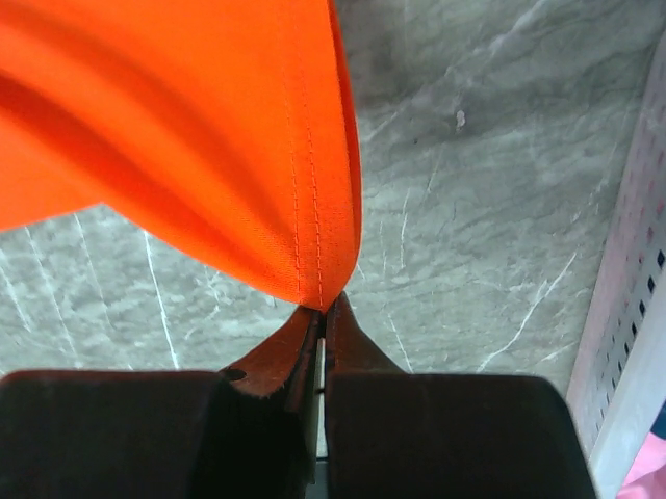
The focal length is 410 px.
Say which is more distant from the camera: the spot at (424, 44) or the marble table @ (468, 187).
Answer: The marble table @ (468, 187), it's more distant.
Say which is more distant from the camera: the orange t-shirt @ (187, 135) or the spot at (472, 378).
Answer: The orange t-shirt @ (187, 135), it's more distant.
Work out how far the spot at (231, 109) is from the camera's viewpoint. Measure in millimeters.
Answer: Around 176mm.
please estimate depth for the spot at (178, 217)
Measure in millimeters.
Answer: About 207mm from the camera.
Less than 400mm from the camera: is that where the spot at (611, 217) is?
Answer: yep
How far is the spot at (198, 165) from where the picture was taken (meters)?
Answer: Approximately 0.189m.
